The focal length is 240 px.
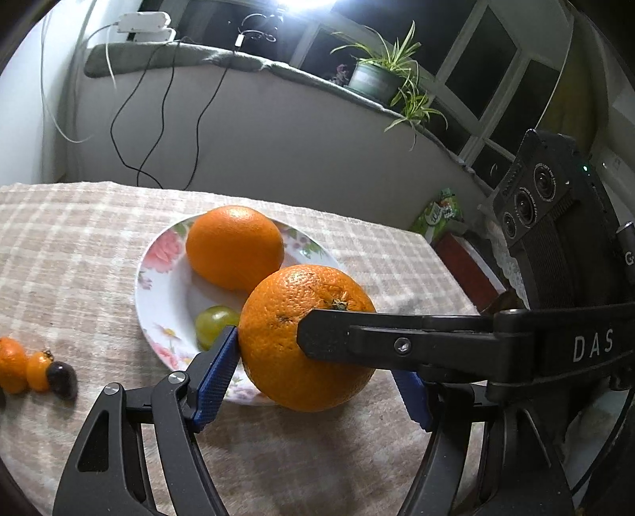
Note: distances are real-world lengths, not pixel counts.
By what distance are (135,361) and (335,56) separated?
4.636ft

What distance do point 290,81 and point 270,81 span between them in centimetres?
4.5

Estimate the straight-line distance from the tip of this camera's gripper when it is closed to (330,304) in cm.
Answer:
3.4

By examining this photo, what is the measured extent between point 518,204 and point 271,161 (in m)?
0.560

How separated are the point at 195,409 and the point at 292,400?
43mm

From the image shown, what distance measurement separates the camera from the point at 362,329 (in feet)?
0.233

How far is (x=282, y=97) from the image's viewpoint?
448 millimetres

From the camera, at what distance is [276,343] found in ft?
0.303

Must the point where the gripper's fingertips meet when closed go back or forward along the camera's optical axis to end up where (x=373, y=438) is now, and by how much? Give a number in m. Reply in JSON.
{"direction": "forward", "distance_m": 0.019}

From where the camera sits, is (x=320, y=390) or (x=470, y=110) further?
(x=470, y=110)

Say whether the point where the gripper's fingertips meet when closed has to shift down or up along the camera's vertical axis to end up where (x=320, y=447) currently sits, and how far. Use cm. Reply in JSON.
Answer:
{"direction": "down", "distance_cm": 9.0}

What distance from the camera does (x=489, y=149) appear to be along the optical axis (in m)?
1.568

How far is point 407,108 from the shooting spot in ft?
1.461

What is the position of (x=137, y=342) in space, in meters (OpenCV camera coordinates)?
(-0.125, 0.056, 0.134)

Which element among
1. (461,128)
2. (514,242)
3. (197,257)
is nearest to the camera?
(514,242)

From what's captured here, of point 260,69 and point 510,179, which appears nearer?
point 510,179

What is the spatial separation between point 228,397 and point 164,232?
0.449 feet

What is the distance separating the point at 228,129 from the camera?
1.524 feet

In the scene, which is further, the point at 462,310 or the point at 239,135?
the point at 239,135

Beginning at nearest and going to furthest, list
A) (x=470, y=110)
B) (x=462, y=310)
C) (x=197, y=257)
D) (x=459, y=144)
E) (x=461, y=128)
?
(x=197, y=257)
(x=462, y=310)
(x=470, y=110)
(x=461, y=128)
(x=459, y=144)

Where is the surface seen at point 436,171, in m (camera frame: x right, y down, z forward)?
(0.439, -0.330, 0.745)

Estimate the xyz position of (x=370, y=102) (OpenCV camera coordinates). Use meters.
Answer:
(0.146, -0.412, 0.513)

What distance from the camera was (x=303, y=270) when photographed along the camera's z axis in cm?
11.5

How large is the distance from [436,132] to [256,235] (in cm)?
188.6

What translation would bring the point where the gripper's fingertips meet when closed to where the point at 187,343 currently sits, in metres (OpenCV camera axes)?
(-0.080, 0.016, 0.005)

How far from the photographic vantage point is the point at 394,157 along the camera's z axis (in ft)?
2.162

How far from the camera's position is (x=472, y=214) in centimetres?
100.8
